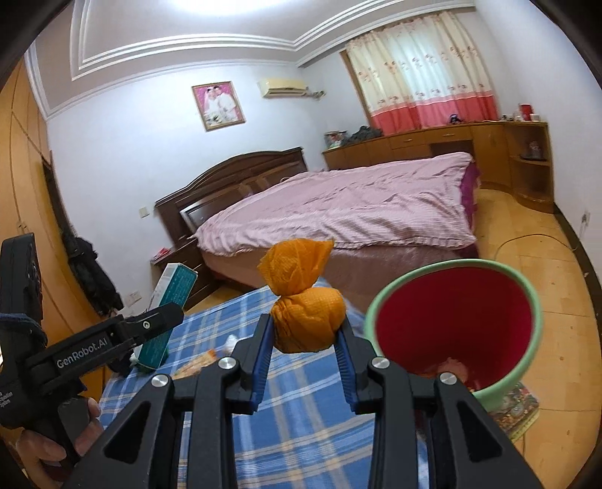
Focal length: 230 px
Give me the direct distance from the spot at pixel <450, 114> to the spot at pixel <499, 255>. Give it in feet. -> Taking depth into account, the spot at pixel <450, 114> and the spot at pixel <499, 255> are 7.2 ft apart.
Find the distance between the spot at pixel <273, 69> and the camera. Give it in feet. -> Along the camera's viewing axis, the spot at pixel <273, 69> is 8.5 ft out.
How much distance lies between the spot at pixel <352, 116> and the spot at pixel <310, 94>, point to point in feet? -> The spot at pixel <310, 94> lies at a distance from the spot at pixel <352, 116> of about 2.7 ft.
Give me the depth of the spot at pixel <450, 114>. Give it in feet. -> Measured from the camera, the spot at pixel <450, 114> is 6.7 ft away.
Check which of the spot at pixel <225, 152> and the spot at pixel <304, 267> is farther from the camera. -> Comparing the spot at pixel <225, 152> with the spot at pixel <304, 267>, the object at greater depth is the spot at pixel <225, 152>.
